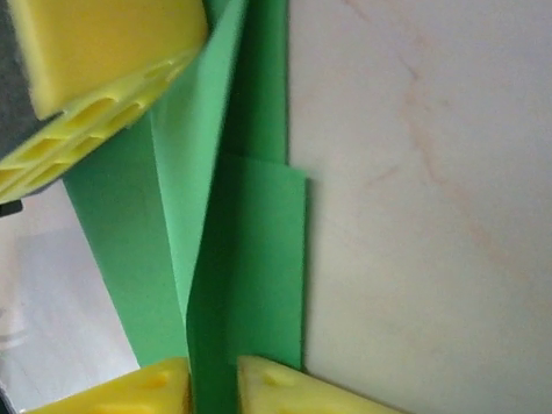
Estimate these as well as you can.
- lateral and vertical end effector move to the paper at (246, 251): Right by 6 millimeters / up by 24 millimeters
- the paper at (246, 251) approach-axis distance ahead of gripper: 11 millimeters
